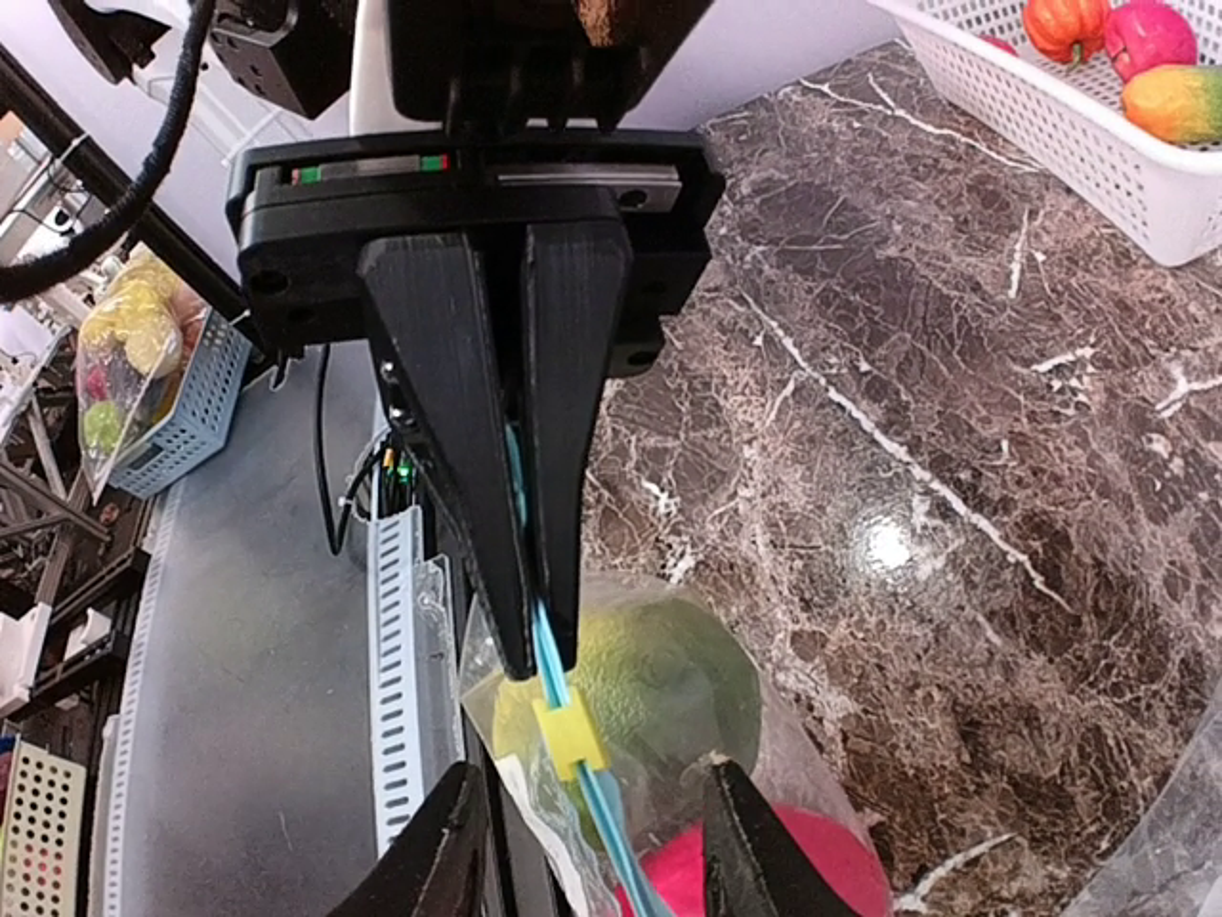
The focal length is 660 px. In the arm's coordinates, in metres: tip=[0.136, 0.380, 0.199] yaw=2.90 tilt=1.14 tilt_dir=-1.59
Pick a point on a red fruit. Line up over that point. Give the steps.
Red fruit: pixel (854, 874)
Going straight down, the gripper lands at: (604, 794)
Gap right in the picture ≈ 0.031 m
Gap up in the picture ≈ -0.018 m
Picture right, in the arm's axes = (cos(yaw), sin(yaw)) = (cos(2.90), sin(2.90)) = (-0.971, 0.239)
Picture up, in the arm's axes = (-sin(yaw), cos(yaw)) = (-0.239, -0.971)
Move = gap right × picture right + gap up × picture up = 0.031 × (-0.971, 0.239) + (-0.018) × (-0.239, -0.971) = (-0.026, 0.025) m
Target = tip + move = (0.136, 0.380) + (-0.026, 0.025) = (0.110, 0.405) m
Length of the move = √((-0.026)² + 0.025²) = 0.036 m
Lined up already (within 0.02 m)? 0.036 ≥ 0.02, so no
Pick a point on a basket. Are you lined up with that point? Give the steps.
Basket: pixel (1127, 191)
Going straight down, the gripper lands at: (604, 794)
Gap right in the picture ≈ 0.258 m
Gap up in the picture ≈ 0.252 m
Picture right, in the arm's axes = (cos(yaw), sin(yaw)) = (cos(2.90), sin(2.90)) = (-0.971, 0.239)
Picture up, in the arm's axes = (-sin(yaw), cos(yaw)) = (-0.239, -0.971)
Move = gap right × picture right + gap up × picture up = 0.258 × (-0.971, 0.239) + 0.252 × (-0.239, -0.971) = (-0.311, -0.183) m
Target = tip + move = (0.136, 0.380) + (-0.311, -0.183) = (-0.175, 0.197) m
Length of the move = √((-0.311)² + (-0.183)²) = 0.361 m
Lined up (within 0.02 m)? 0.361 ≥ 0.02, so no
